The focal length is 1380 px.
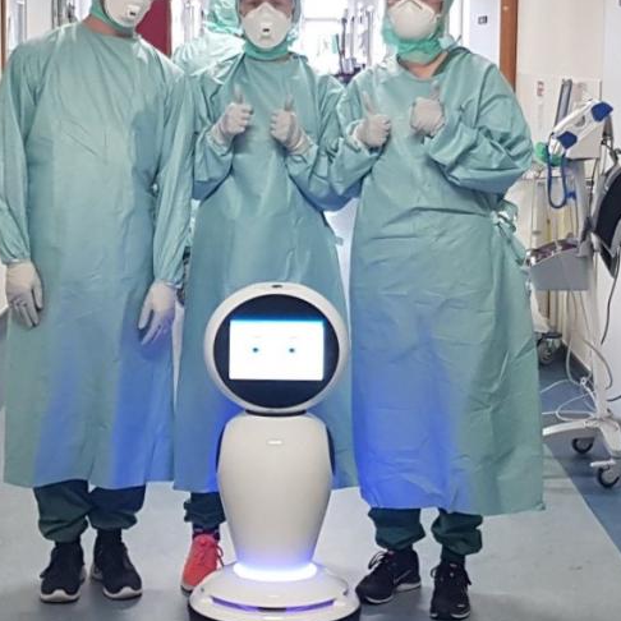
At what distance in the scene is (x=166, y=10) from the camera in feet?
42.7

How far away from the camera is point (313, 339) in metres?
2.80

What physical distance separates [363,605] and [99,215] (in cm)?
106

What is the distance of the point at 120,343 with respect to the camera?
2.95m

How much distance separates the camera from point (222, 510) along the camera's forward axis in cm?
316

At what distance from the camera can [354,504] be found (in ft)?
12.8

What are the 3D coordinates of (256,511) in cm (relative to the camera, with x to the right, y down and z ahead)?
(-11, 41, 281)

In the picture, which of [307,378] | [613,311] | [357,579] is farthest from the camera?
[613,311]

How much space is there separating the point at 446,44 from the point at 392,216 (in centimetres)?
41

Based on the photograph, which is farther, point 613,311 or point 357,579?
point 613,311

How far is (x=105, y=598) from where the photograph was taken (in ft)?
10.2

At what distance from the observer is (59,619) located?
301 centimetres

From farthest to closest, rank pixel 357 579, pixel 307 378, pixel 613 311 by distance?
pixel 613 311
pixel 357 579
pixel 307 378

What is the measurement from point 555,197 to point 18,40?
9.48 ft

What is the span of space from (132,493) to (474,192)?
1.01 metres

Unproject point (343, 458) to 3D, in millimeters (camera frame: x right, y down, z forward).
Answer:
(73, 330, 3099)

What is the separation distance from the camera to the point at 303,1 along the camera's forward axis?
10.4ft

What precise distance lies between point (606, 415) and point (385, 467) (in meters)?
1.36

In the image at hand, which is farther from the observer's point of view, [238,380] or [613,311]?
[613,311]

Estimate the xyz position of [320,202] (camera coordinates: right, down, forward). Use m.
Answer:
(0.02, -0.24, 3.02)

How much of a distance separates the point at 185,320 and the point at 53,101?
0.56 meters

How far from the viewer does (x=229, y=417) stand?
3.07 meters

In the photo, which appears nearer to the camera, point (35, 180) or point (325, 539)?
point (35, 180)
